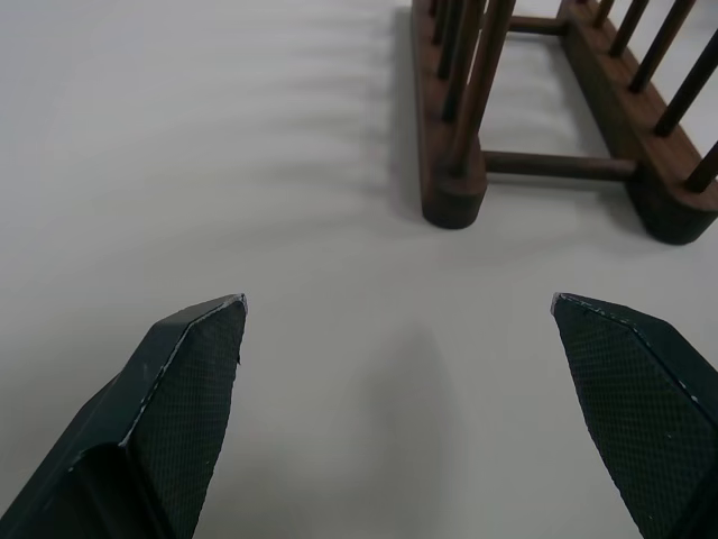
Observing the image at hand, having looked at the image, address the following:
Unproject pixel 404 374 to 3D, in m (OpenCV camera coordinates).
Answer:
(0.014, 0.031, 0.136)

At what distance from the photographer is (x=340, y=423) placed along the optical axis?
123mm

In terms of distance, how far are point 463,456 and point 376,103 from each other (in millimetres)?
180

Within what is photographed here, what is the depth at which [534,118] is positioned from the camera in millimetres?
237

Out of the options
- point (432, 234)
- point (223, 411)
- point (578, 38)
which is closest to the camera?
point (223, 411)

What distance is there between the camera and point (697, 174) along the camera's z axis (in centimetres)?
17.1

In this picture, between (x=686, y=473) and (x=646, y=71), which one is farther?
(x=646, y=71)

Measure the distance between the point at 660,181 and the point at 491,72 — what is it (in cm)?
8.9

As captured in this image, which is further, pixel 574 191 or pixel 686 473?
pixel 574 191

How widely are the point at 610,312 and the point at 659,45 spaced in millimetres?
194

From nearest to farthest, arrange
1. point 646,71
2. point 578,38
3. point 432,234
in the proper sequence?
point 432,234 → point 646,71 → point 578,38

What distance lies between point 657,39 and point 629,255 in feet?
0.37

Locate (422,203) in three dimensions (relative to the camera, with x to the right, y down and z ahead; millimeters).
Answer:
(26, -28, 184)

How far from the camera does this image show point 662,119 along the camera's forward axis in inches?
7.68

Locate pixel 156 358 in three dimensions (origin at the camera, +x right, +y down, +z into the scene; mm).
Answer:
(-30, 13, 67)

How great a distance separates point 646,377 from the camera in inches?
2.75

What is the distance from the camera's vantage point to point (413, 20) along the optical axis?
11.12 inches

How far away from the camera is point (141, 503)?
0.06 meters

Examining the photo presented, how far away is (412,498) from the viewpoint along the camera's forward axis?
11.3cm

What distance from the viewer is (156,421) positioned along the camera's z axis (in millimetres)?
61

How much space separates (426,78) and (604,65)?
0.10 meters

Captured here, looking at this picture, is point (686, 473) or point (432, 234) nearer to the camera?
point (686, 473)
